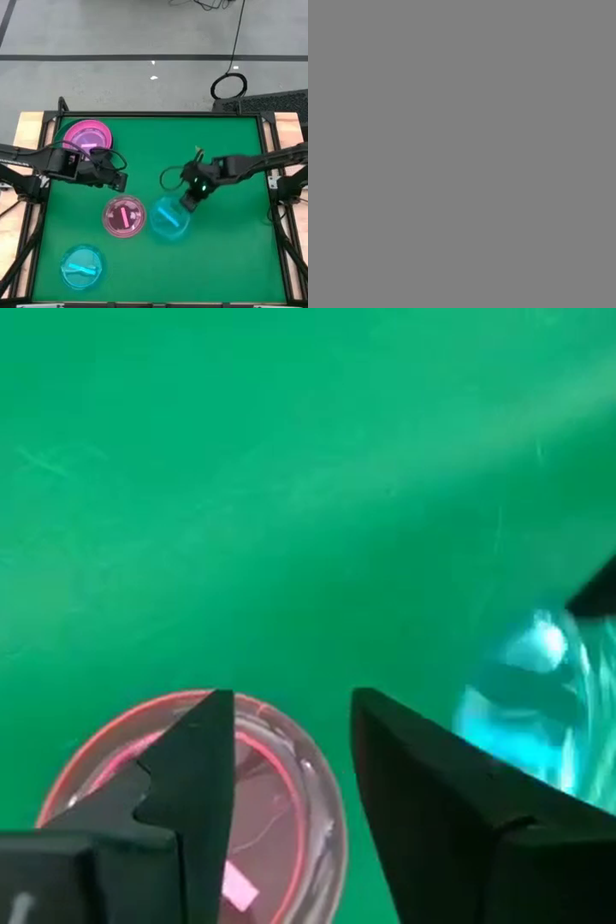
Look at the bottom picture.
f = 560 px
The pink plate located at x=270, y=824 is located 197 mm from the end effector's fingertips.
